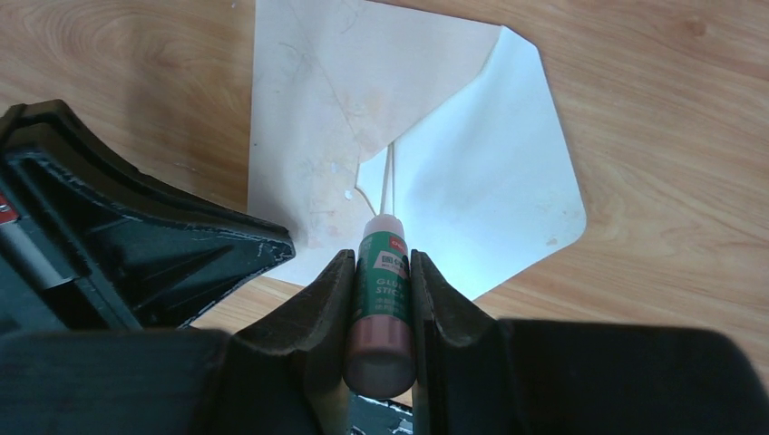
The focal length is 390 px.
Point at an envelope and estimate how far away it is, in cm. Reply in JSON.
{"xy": [383, 77], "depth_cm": 18.6}
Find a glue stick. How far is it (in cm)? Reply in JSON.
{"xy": [380, 372], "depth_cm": 9.8}
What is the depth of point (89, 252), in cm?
14.4
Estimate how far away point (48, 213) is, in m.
0.131
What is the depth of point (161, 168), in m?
0.226
